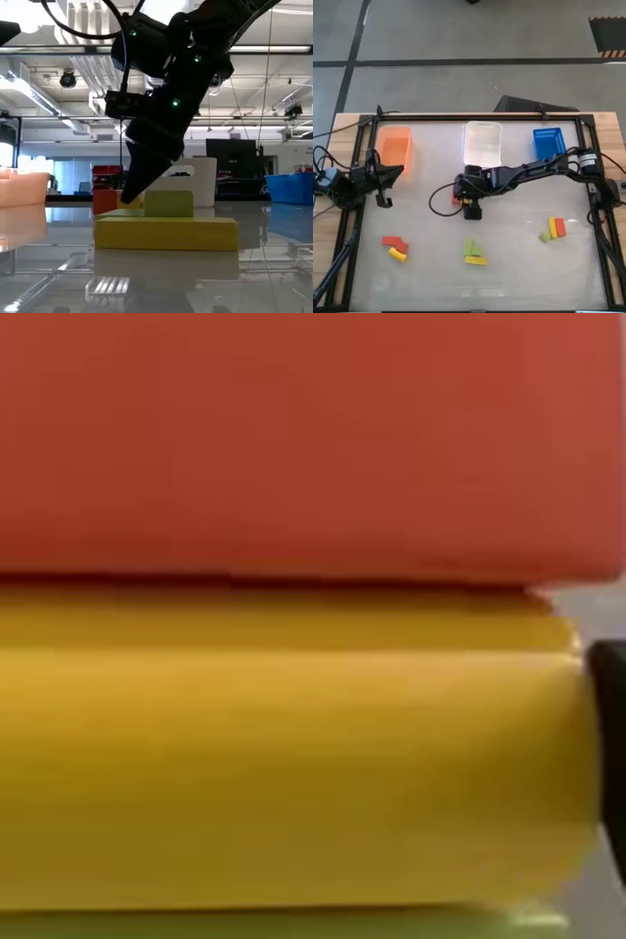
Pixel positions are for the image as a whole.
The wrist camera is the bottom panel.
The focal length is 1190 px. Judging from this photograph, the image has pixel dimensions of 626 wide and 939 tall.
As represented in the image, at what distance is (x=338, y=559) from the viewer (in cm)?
10.0

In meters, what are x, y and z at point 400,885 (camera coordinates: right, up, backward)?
(0.007, -0.021, -0.104)

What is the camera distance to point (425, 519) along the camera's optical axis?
0.330ft

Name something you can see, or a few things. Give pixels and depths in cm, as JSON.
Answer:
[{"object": "red block", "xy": [291, 402], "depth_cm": 9.8}, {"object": "yellow block", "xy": [243, 801], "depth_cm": 9.8}]

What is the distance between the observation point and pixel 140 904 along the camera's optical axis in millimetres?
101

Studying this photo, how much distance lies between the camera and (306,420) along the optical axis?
0.098 m

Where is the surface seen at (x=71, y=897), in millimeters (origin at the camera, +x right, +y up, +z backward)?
(-20, -22, -98)

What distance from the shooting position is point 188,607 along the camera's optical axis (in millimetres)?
102

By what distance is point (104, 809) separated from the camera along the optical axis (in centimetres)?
9.5

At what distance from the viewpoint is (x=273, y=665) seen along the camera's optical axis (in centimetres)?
10.0

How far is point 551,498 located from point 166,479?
0.106ft

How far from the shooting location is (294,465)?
9.8 cm

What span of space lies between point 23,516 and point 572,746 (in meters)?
0.050

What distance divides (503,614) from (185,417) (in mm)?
34
